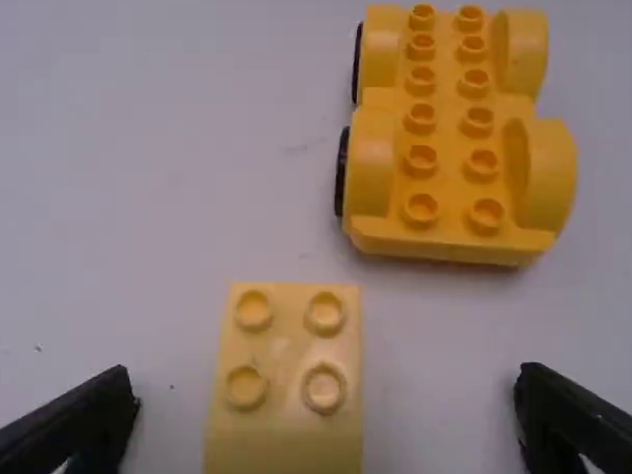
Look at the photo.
Seen from the camera, the pale yellow block at <286, 447> lies at a depth of 0.074 meters.
Seen from the camera, pixel <260, 453> lies at a depth of 0.074 meters.
Pixel <26, 66> is more remote from the camera than the studs at <325, 388> by 0.097 meters.
